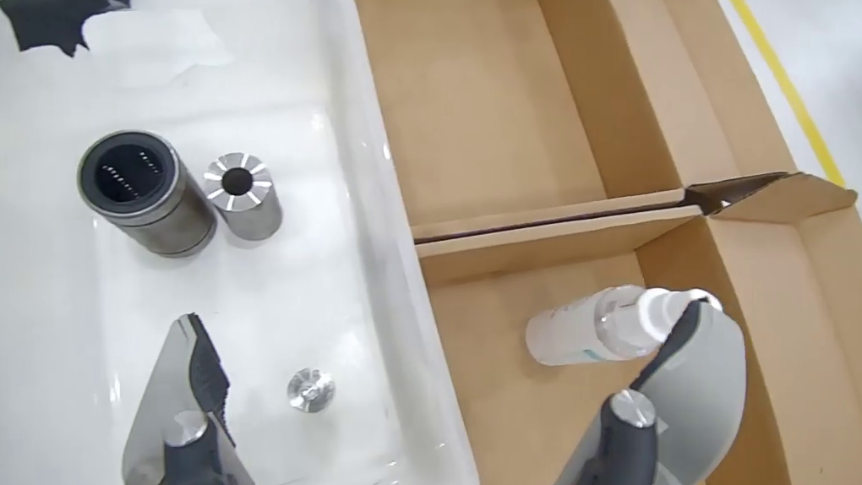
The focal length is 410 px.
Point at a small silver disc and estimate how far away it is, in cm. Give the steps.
Location: (312, 389)
Edges: (287, 391), (335, 391)
Apparent size = 335 − 287 = 48 px
Physical size ≈ 2.6 cm
Distance = focal length × physical size / apparent size = 410 × 2.6 / 48 = 22.2 cm
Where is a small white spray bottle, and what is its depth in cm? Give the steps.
Location: (602, 324)
Edges: (618, 287), (629, 360)
Apparent size = √((629 − 618)² + (360 − 287)²) = 74 px
Physical size ≈ 3.9 cm
Distance = focal length × physical size / apparent size = 410 × 3.9 / 74 = 21.6 cm
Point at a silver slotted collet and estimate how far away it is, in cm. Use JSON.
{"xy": [242, 193], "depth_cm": 24.4}
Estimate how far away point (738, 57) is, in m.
0.421
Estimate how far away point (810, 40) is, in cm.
148.7
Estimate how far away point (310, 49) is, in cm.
26.1
